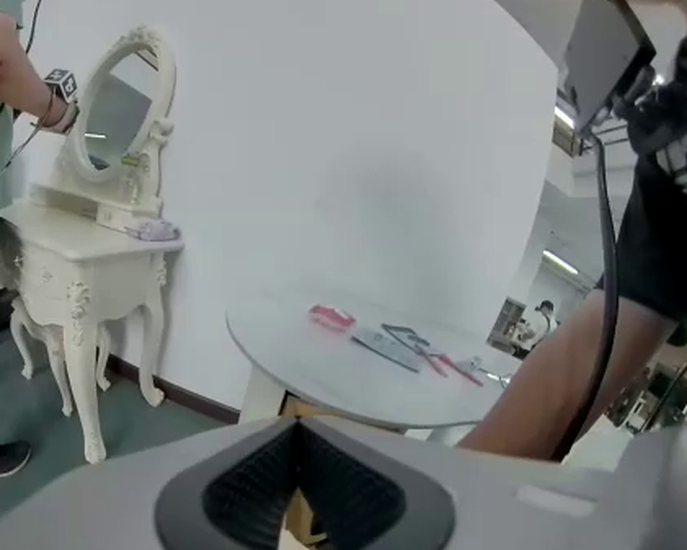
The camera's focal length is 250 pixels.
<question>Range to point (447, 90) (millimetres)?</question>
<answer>750 mm.</answer>
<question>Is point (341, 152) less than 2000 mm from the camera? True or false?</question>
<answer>True.</answer>
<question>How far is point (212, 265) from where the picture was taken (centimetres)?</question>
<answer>79.1 cm.</answer>
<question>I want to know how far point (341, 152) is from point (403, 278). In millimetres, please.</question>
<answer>458 mm.</answer>
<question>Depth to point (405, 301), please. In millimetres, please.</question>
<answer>860 mm.</answer>
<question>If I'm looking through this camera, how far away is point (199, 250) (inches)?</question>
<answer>30.7 in.</answer>
